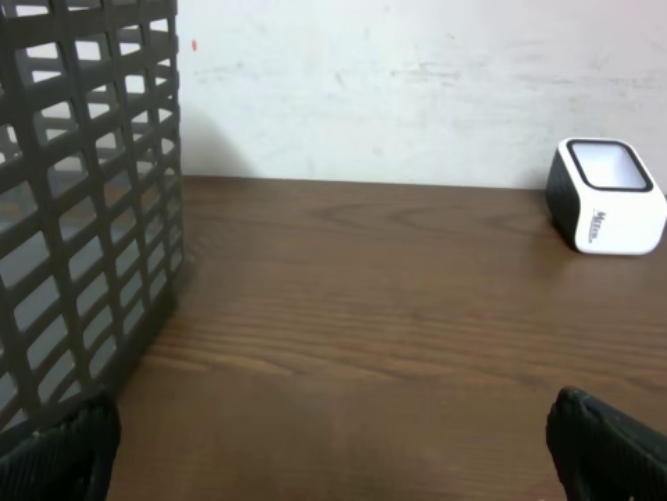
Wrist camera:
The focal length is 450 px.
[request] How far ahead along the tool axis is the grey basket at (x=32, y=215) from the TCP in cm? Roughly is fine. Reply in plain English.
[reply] 10 cm.
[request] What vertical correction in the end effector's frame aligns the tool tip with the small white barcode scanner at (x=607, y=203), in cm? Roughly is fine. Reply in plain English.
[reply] The TCP, moving up or down in the gripper's own frame to center on the small white barcode scanner at (x=607, y=203), needs to go 8 cm down.
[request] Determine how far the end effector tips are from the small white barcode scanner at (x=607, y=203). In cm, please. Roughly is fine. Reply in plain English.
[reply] Roughly 44 cm.
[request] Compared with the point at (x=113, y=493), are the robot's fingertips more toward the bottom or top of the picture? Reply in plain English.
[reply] The robot's fingertips are nearer the top of the picture than the point at (x=113, y=493).
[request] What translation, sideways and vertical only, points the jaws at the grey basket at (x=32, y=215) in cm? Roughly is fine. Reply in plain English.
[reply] Correction is 12 cm to the left and 0 cm up.
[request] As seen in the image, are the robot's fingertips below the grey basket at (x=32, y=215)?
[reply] Yes.
